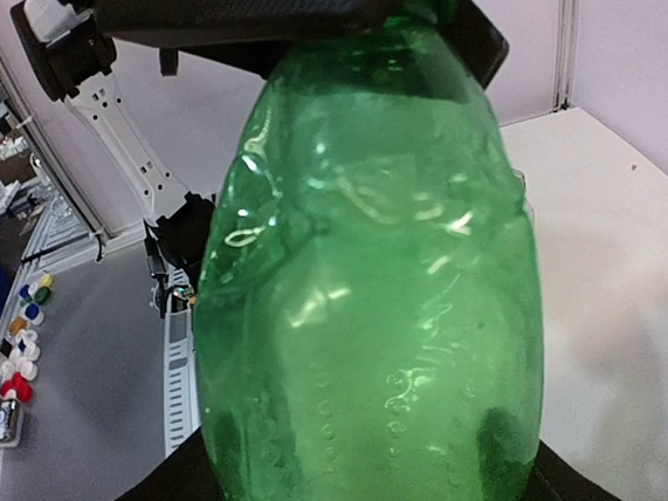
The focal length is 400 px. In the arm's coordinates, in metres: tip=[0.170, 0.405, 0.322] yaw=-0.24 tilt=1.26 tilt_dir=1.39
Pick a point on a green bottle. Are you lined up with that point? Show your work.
Green bottle: at (369, 316)
Going straight down, the gripper lands at: (358, 433)
Offset right in the picture ≈ 0.012 m
Offset up in the picture ≈ -0.003 m
Picture right, in the arm's axes = (cos(yaw), sin(yaw)) = (cos(-0.24), sin(-0.24)) = (0.971, -0.238)
Picture up, in the arm's axes = (-sin(yaw), cos(yaw)) = (0.238, 0.971)
Move = offset right * picture right + offset up * picture up = 0.012 * (0.971, -0.238) + (-0.003) * (0.238, 0.971) = (0.011, -0.006) m
Goal = tip + move = (0.170, 0.405) + (0.011, -0.006) = (0.181, 0.399) m
Length of the move = sqrt(0.011^2 + (-0.006)^2) = 0.013 m
Lined up (within 0.02 m)? 0.013 < 0.02, so yes
